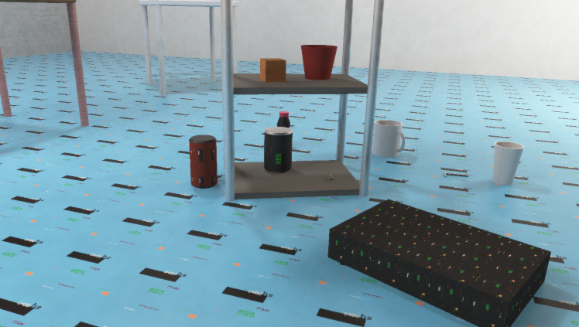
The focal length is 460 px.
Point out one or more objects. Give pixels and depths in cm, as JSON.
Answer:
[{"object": "can", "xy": [203, 161], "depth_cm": 110.7}, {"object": "cube", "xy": [272, 69], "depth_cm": 107.2}, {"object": "mug", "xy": [388, 138], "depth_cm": 140.1}, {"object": "box", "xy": [443, 262], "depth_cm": 71.8}]

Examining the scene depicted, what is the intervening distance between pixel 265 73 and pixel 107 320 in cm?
63.8

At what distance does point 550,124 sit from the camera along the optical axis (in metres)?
1.909

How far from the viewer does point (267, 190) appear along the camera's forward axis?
3.585 feet

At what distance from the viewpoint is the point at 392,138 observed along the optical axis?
4.597ft

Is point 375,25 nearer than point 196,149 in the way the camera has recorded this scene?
Yes

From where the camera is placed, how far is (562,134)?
1741 mm

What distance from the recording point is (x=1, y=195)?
1.055 metres

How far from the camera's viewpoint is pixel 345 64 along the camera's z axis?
48.64 inches

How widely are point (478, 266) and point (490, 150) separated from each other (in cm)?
91.2

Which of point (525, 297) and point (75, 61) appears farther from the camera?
point (75, 61)

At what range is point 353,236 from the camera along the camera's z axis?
0.792 m

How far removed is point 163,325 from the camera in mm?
642

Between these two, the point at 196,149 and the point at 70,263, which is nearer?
the point at 70,263

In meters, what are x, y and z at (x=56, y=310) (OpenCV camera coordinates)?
(-0.340, 0.215, 0.666)

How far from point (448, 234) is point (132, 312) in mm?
533

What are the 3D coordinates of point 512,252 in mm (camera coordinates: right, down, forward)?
(360, 144, 755)

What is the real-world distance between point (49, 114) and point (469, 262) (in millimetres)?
1718
